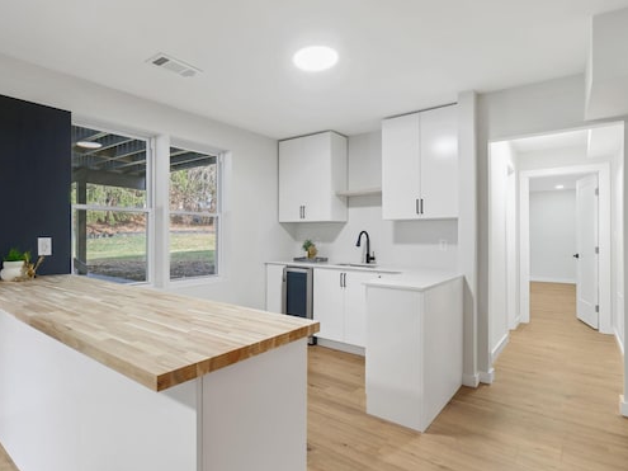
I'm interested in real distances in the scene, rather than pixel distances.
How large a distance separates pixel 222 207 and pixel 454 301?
2576 millimetres

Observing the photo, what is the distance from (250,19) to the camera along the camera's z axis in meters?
2.05

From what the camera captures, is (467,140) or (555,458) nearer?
(555,458)

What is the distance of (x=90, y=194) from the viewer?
9.70 ft

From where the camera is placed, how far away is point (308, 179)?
4.46 metres

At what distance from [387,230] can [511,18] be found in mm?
2460

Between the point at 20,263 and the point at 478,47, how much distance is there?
3.36 m

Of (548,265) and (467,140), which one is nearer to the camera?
(467,140)

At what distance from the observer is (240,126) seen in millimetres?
4095

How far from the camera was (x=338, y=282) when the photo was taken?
3.98 m

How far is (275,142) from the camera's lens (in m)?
4.71

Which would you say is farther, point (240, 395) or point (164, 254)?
point (164, 254)

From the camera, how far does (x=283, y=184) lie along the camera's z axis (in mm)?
4655

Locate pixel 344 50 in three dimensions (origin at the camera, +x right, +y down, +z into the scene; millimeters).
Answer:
(191, -1241, 2451)

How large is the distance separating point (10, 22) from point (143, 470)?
2503 millimetres

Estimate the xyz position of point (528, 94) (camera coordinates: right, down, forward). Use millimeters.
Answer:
(1724, -1146, 3130)

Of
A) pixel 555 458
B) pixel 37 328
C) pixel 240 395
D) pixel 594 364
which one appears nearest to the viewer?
pixel 240 395

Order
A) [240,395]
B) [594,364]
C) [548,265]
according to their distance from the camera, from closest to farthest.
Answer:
[240,395]
[594,364]
[548,265]

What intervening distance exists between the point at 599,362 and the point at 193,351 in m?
4.39

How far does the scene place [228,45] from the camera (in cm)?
232

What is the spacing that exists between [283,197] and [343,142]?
3.33 ft

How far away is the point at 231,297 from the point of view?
13.4 ft

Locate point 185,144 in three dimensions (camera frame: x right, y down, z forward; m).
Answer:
(-1.38, -0.97, 3.72)
